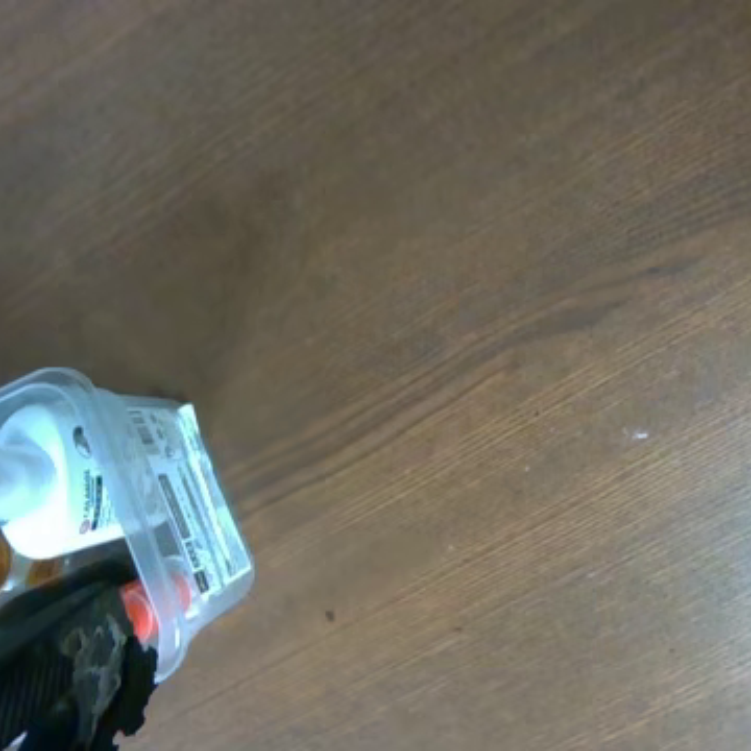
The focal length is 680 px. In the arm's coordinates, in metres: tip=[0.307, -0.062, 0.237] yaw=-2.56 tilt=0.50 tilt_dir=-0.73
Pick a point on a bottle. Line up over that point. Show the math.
Bottle: at (21, 487)
Spot straight below the gripper: (522, 470)
Gap right in the picture ≈ -0.184 m
Gap up in the picture ≈ -0.001 m
Picture right, in the arm's axes = (cos(yaw), sin(yaw)) = (cos(-2.56), sin(-2.56)) = (-0.836, -0.549)
Picture up, in the arm's axes = (-sin(yaw), cos(yaw)) = (0.549, -0.836)
Move = gap right × picture right + gap up × picture up = -0.184 × (-0.836, -0.549) + (-0.001) × (0.549, -0.836) = (0.153, 0.102) m
Goal = tip + move = (0.307, -0.062) + (0.153, 0.102) = (0.460, 0.040) m
Length of the move = √(0.153² + 0.102²) = 0.184 m
Lined up before the move (within 0.02 m)? 0.184 ≥ 0.02, so no
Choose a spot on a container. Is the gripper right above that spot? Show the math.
Container: at (140, 430)
Spot straight below the gripper: (522, 470)
Gap right in the picture ≈ -0.167 m
Gap up in the picture ≈ 0.019 m
Picture right, in the arm's axes = (cos(yaw), sin(yaw)) = (cos(-2.56), sin(-2.56)) = (-0.836, -0.549)
Picture up, in the arm's axes = (-sin(yaw), cos(yaw)) = (0.549, -0.836)
Move = gap right × picture right + gap up × picture up = -0.167 × (-0.836, -0.549) + 0.019 × (0.549, -0.836) = (0.150, 0.076) m
Goal = tip + move = (0.307, -0.062) + (0.150, 0.076) = (0.457, 0.014) m
Length of the move = √(0.150² + 0.076²) = 0.168 m
Lined up (within 0.02 m)? 0.168 ≥ 0.02, so no
